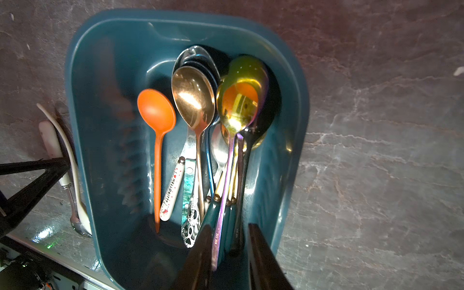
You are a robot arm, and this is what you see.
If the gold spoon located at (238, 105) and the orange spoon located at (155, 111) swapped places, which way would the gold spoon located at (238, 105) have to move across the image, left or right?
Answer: Left
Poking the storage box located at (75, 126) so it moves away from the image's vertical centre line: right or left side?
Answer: Right
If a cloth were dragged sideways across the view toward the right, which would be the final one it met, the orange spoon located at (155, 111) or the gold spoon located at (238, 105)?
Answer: The gold spoon
